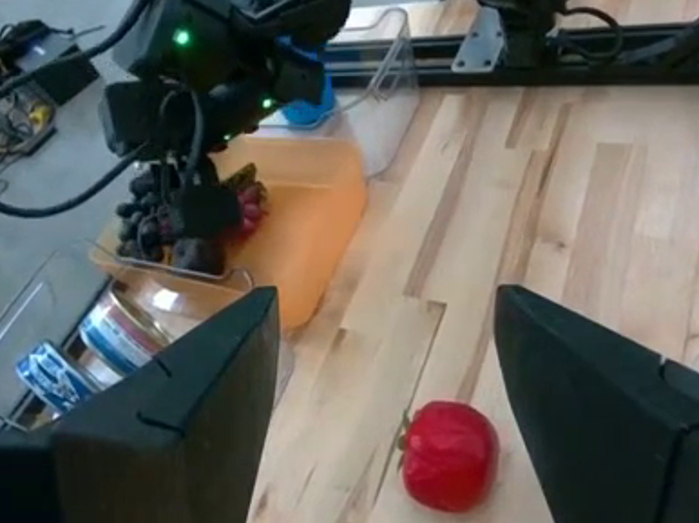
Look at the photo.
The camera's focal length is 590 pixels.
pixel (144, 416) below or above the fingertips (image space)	Below.
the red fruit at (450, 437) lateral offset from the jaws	Right: 6.1 cm.
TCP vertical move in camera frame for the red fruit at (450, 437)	Down.
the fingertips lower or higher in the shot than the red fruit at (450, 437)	Higher.
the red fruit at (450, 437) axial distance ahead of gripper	20.1 cm.
